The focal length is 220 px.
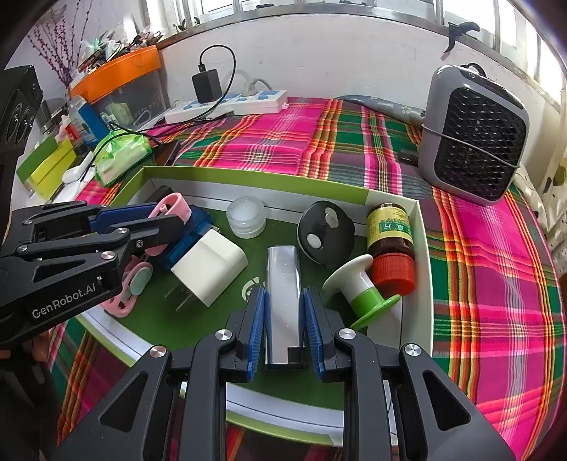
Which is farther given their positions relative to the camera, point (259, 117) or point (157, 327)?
point (259, 117)

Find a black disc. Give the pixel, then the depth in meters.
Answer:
(326,238), 0.134 meters

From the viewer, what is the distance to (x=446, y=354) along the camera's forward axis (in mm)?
93

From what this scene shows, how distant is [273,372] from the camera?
0.337 ft

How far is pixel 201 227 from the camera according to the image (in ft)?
0.503

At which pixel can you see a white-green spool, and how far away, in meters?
[361, 287], 0.105 meters

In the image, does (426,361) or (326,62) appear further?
(326,62)

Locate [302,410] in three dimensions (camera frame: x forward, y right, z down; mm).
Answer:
(89, 11, 91)

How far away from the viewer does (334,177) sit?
201 millimetres

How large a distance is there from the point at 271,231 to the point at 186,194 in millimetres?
92

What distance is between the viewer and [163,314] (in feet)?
0.407

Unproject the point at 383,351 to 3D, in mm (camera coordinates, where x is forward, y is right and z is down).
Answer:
(69, 39, 44)

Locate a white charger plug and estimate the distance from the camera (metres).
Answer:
(209, 266), 0.123 metres

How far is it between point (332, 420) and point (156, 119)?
65.2cm

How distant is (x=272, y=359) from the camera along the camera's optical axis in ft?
0.320

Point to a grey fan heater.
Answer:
(471, 138)

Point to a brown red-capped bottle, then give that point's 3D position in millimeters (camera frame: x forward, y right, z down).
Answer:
[390,241], at (114, 62, 2)

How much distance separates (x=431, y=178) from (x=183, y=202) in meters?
0.224

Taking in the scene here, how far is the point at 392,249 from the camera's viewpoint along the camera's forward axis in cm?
11.2

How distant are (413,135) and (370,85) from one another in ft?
0.531

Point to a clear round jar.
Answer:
(246,216)

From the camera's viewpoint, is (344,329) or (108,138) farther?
(108,138)

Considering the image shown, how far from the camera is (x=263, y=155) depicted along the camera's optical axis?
231 mm
